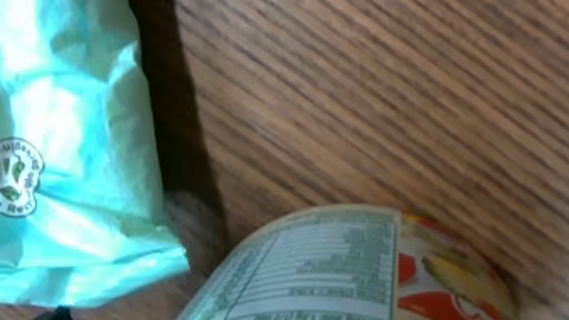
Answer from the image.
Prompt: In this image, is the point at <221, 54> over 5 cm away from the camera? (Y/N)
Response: Y

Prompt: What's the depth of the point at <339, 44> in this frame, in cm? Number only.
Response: 10.5

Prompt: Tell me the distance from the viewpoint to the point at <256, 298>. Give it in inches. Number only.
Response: 3.2

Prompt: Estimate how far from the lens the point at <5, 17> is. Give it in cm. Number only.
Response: 9.1

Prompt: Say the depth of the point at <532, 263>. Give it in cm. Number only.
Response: 10.7

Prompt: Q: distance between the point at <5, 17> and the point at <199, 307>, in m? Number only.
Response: 0.056

